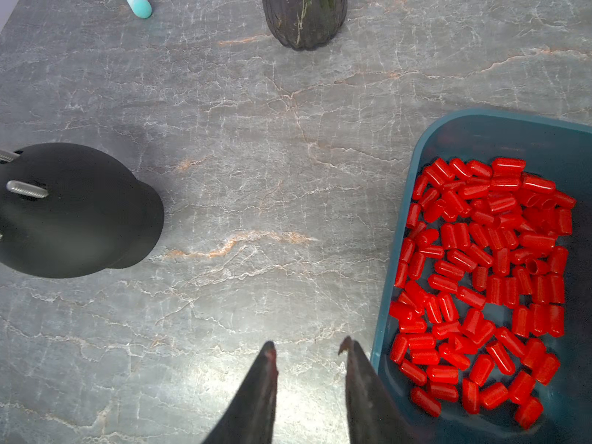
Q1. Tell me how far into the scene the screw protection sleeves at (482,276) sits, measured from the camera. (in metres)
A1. I'd say 0.214 m.

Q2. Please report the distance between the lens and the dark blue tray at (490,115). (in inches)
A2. That's 7.4 in.

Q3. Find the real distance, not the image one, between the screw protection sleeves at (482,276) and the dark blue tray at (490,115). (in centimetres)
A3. Straight line: 12.6 cm.

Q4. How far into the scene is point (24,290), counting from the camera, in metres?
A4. That's 0.316 m.

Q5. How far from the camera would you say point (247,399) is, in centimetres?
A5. The camera is 7.5 cm from point (247,399).

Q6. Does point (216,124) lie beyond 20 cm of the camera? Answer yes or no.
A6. Yes

